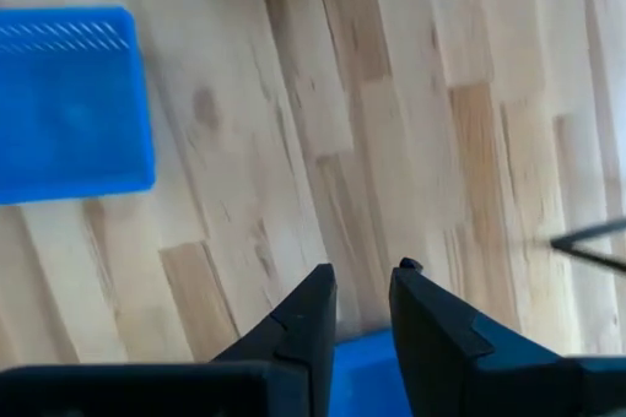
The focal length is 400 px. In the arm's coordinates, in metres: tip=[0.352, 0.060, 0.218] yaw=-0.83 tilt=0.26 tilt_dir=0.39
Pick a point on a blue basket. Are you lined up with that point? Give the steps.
Blue basket: at (41, 130)
Going straight down, the gripper lands at: (315, 204)
Offset right in the picture ≈ -0.206 m
Offset up in the picture ≈ 0.058 m
Picture right, in the arm's axes = (cos(yaw), sin(yaw)) = (cos(-0.83), sin(-0.83)) = (0.675, -0.738)
Picture up, in the arm's axes = (-sin(yaw), cos(yaw)) = (0.738, 0.675)
Move = offset right × picture right + offset up × picture up = -0.206 × (0.675, -0.738) + 0.058 × (0.738, 0.675) = (-0.096, 0.191) m
Target = tip + move = (0.352, 0.060) + (-0.096, 0.191) = (0.256, 0.251) m
Length of the move = √((-0.096)² + 0.191²) = 0.214 m
Lined up (within 0.02 m)? 0.214 ≥ 0.02, so no
